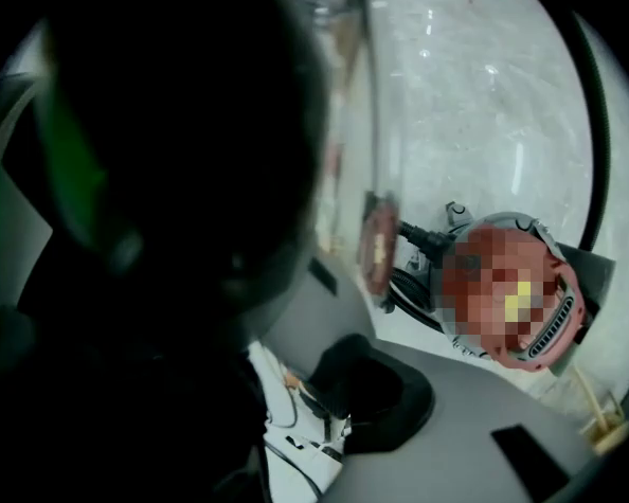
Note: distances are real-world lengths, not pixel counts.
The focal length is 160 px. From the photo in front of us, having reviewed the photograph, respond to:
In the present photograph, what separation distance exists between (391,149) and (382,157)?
0.050 m

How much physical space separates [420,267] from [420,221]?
17.6cm

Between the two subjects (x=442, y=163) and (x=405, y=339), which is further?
(x=405, y=339)

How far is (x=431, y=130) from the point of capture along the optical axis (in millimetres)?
485

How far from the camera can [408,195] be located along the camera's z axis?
1.888 feet

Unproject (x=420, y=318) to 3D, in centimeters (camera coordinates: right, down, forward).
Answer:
(43.5, 26.9, 55.5)

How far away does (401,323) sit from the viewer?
62.8 centimetres

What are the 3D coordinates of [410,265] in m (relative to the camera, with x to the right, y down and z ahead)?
(0.382, 0.053, 0.584)

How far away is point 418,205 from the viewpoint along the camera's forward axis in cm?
55.8

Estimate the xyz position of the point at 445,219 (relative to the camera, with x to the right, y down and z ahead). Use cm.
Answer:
(49.4, -12.4, 50.7)

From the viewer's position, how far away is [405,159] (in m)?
0.564

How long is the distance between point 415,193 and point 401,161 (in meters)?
0.148

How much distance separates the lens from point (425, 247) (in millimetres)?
340

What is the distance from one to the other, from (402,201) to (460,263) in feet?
1.403

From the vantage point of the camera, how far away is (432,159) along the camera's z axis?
0.506 meters

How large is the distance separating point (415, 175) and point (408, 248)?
0.297 m

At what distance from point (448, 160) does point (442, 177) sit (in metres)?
0.078

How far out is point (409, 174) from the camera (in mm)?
564

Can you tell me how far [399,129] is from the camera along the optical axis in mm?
554
